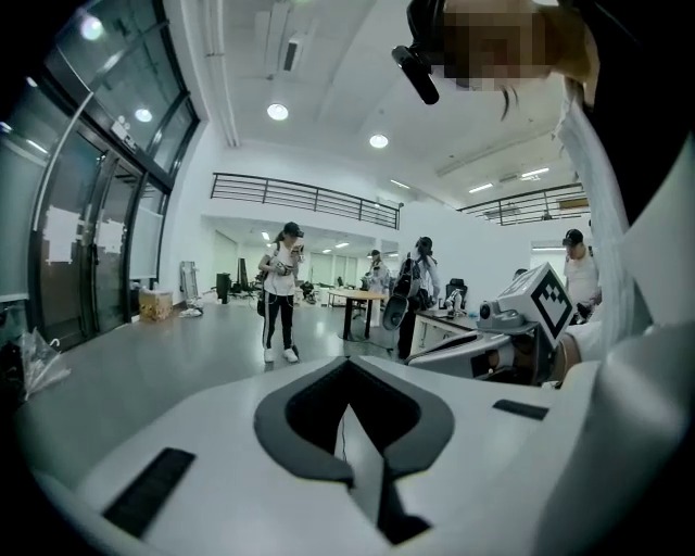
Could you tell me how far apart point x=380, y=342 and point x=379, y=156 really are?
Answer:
They're about 6.3m apart.
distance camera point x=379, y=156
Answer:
Point x=379, y=156 sits about 5.4m away.
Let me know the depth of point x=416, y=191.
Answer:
6.6m from the camera.
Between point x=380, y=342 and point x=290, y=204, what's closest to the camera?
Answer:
It looks like point x=380, y=342 is nearer.
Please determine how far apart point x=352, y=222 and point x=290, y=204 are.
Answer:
That's roughly 2.0m.
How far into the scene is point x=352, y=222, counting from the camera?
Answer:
Its depth is about 5.1m.
